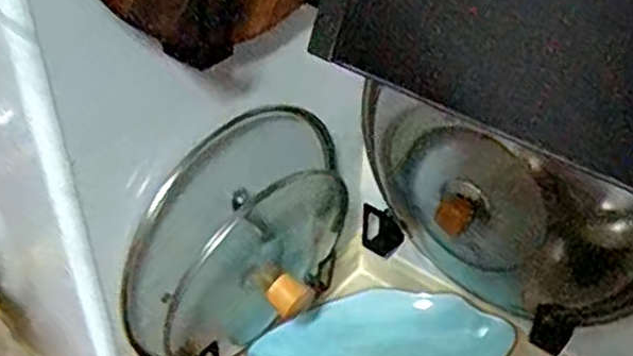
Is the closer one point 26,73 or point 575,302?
point 26,73

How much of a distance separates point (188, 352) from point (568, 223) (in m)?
0.395

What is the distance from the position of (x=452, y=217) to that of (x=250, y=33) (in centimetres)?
26.4

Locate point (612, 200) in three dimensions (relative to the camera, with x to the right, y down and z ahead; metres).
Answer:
(0.270, 0.020, 0.665)

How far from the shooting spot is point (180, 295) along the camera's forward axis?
0.683 m

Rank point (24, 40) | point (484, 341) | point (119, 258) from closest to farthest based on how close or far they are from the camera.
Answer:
1. point (24, 40)
2. point (119, 258)
3. point (484, 341)

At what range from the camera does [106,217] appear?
616 millimetres

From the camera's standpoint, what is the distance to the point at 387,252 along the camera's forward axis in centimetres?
92.3

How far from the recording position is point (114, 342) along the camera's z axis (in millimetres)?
703

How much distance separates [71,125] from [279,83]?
0.674 feet

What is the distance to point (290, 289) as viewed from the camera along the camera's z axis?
2.419 feet

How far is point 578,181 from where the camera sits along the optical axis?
26.21 inches

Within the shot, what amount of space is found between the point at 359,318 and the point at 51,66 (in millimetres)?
444

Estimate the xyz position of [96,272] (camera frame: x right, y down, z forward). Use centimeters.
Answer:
(-18.9, 8.2, 65.1)

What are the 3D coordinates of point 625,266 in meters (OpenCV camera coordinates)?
(0.295, 0.084, 0.693)

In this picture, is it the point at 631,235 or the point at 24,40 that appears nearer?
the point at 24,40

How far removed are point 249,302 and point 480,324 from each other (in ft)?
0.840

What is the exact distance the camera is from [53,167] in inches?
22.25

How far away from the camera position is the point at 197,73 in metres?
0.619

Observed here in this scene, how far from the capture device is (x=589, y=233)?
0.689m

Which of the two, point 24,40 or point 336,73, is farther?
point 336,73

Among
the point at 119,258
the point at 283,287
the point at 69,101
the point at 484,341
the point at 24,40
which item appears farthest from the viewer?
the point at 484,341

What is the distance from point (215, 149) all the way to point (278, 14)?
13.0 cm
